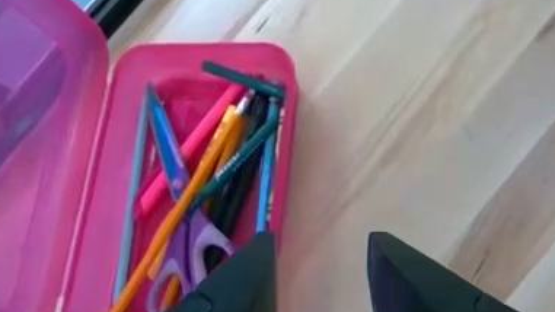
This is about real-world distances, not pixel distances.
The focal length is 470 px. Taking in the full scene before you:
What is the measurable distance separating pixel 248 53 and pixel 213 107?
4.7 centimetres

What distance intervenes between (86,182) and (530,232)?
29.0cm

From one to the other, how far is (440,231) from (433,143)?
0.059 m

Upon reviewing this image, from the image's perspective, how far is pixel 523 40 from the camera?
0.318 metres

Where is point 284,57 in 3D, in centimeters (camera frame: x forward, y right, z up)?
(32.1, 0.5, 6.6)

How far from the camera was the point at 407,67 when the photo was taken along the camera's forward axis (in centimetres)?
33.4

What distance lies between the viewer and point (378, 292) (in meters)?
0.101

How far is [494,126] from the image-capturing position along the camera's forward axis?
1.006 ft

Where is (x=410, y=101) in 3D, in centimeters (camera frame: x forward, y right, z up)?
(32.6, 9.2, 3.8)

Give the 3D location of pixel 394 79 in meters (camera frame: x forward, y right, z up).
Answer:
(0.334, 0.082, 0.054)

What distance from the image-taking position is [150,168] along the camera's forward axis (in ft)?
1.158

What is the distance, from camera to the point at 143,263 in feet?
1.044

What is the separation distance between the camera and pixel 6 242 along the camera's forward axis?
271 mm

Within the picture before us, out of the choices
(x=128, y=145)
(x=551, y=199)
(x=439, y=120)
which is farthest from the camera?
(x=128, y=145)

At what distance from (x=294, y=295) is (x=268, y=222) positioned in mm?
53

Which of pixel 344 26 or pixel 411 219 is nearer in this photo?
pixel 411 219

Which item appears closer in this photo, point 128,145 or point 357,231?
point 357,231

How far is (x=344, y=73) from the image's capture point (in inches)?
13.58

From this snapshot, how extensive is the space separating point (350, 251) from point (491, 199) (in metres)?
0.095

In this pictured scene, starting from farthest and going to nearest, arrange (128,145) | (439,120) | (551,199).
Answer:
(128,145), (439,120), (551,199)

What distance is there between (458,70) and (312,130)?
0.355ft

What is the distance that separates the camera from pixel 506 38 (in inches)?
12.67

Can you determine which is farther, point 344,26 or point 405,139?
point 344,26
